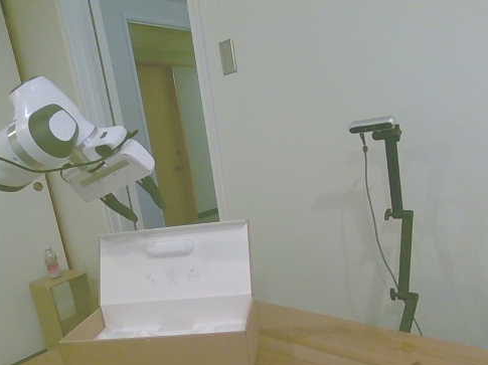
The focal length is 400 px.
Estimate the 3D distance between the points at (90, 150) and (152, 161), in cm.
11.9
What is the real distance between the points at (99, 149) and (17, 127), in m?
0.144
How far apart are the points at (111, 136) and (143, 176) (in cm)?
10.4
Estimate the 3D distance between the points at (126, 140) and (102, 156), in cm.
5.7
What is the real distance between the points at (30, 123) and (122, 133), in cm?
17.1
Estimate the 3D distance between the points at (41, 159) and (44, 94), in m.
0.125
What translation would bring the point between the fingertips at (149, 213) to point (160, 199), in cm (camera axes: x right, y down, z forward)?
3.3, -2.9, -3.5
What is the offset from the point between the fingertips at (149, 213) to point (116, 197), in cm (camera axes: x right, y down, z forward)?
-6.9, -3.5, -2.2
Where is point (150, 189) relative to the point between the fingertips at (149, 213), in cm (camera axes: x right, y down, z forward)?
1.8, -4.7, -6.7
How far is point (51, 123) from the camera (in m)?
0.660
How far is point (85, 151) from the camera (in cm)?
75.9
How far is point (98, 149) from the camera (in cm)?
75.7
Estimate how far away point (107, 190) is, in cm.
85.3
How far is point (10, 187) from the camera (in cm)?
71.3
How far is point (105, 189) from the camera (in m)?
0.851
